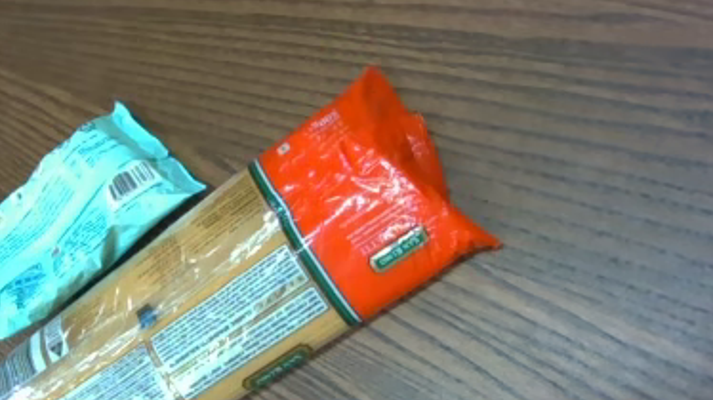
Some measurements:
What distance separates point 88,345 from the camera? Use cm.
I'd estimate 26.2 cm.

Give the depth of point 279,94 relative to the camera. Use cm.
Estimated at 31.9 cm.

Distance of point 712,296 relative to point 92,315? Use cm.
About 24.9 cm apart.

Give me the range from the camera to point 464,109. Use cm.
It's 28.9 cm away.

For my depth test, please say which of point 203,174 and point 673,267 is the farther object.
Point 203,174 is the more distant one.

